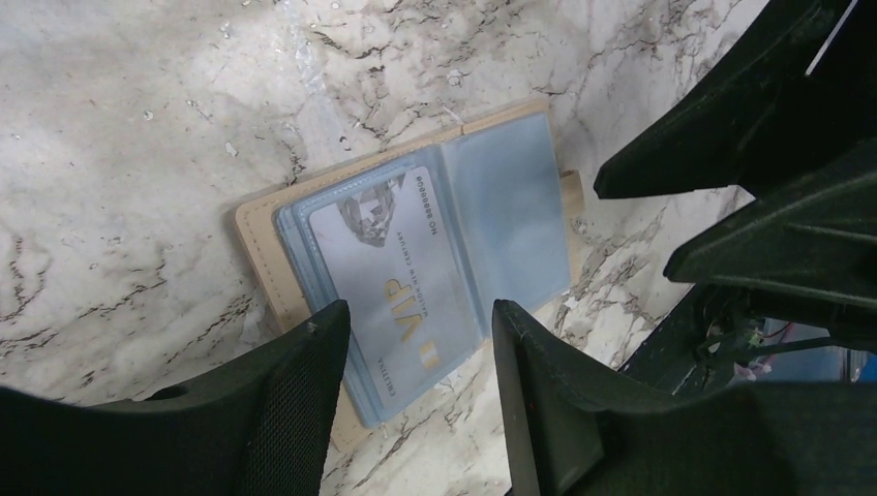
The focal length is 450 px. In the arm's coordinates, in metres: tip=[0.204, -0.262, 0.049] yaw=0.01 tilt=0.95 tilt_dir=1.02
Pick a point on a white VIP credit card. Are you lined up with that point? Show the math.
White VIP credit card: at (379, 229)
Spot straight below the gripper: (377, 295)
Error right in the image ~ 0.000 m
Error up in the image ~ 0.025 m
Image right, in the arm's axes = (cos(yaw), sin(yaw)) = (cos(0.01), sin(0.01)) = (1.000, 0.010)
Image up, in the arm's axes = (-sin(yaw), cos(yaw)) = (-0.010, 1.000)
Move = error right * image right + error up * image up = 0.000 * (1.000, 0.010) + 0.025 * (-0.010, 1.000) = (0.000, 0.025) m
Goal = tip + move = (0.204, -0.262) + (0.000, 0.025) = (0.204, -0.237) m
Distance to move = sqrt(0.000**2 + 0.025**2) = 0.025 m
Lined up (within 0.02 m)? 0.025 >= 0.02, so no
